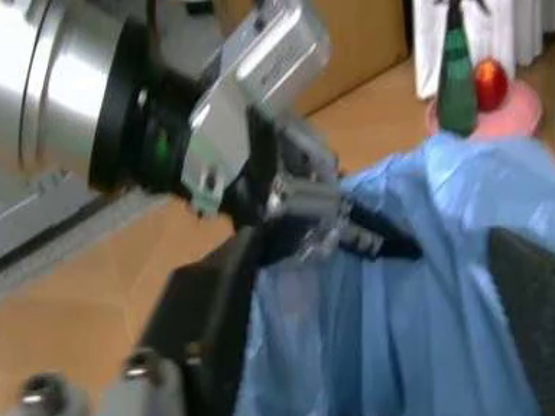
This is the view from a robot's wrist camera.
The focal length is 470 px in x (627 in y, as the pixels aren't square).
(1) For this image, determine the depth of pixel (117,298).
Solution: About 898 mm.
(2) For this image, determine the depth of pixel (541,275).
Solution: About 87 mm.
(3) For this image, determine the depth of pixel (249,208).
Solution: About 230 mm.
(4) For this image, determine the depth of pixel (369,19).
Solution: About 1069 mm.
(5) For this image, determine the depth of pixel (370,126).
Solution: About 1007 mm.
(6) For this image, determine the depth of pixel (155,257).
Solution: About 943 mm.
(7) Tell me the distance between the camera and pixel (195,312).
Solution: About 84 mm.
